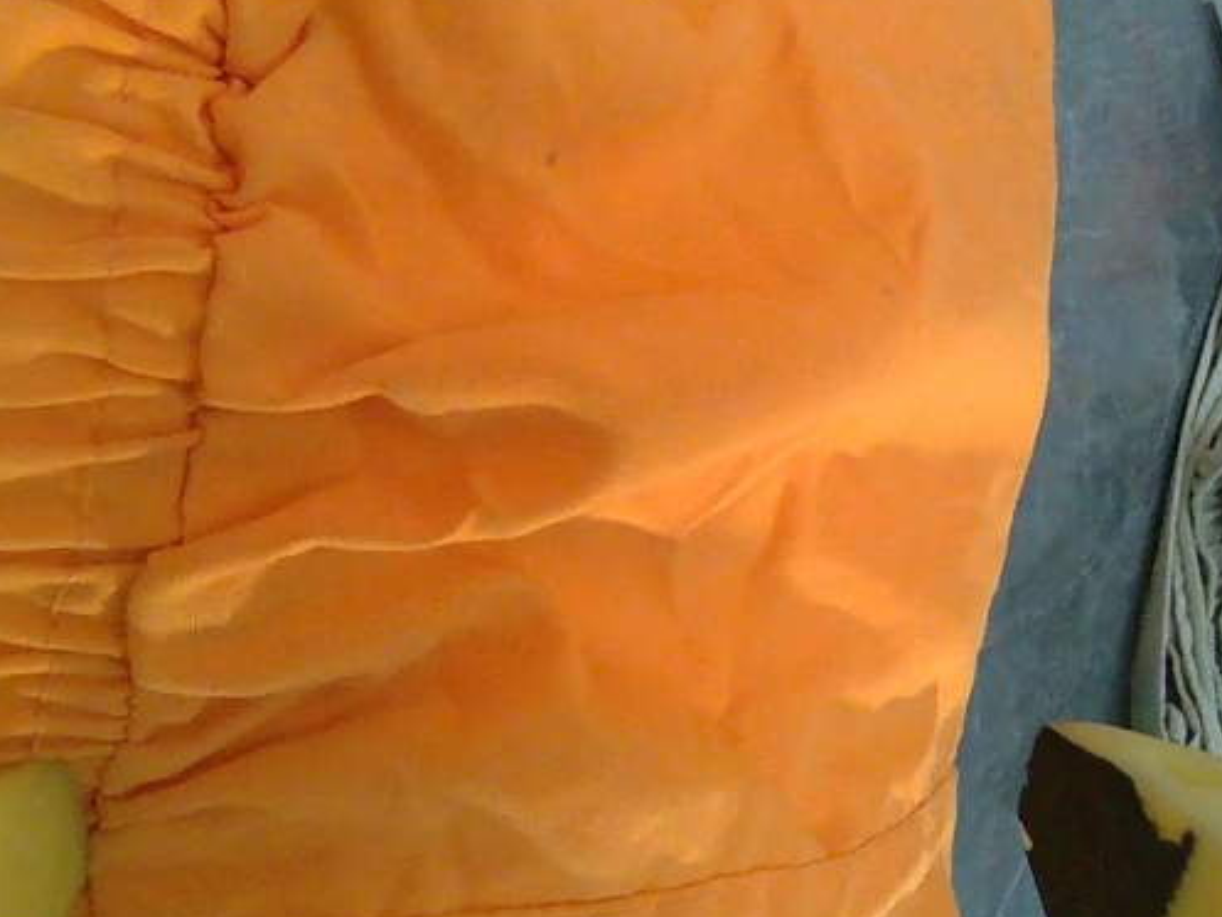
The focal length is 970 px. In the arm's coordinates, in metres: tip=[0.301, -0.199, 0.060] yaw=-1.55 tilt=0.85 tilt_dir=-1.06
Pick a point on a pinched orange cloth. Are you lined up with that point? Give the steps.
Pinched orange cloth: at (402, 318)
Going straight down, the gripper lands at: (389, 710)
Gap right in the picture ≈ 0.005 m
Gap up in the picture ≈ 0.045 m
Picture right, in the arm's axes = (cos(yaw), sin(yaw)) = (cos(-1.55), sin(-1.55)) = (0.021, -1.000)
Picture up, in the arm's axes = (-sin(yaw), cos(yaw)) = (1.000, 0.021)
Move = gap right × picture right + gap up × picture up = 0.005 × (0.021, -1.000) + 0.045 × (1.000, 0.021) = (0.045, -0.004) m
Target = tip + move = (0.301, -0.199) + (0.045, -0.004) = (0.346, -0.203) m
Distance to move = √(0.045² + (-0.004)²) = 0.045 m
Lined up (within 0.02 m)? 0.045 ≥ 0.02, so no
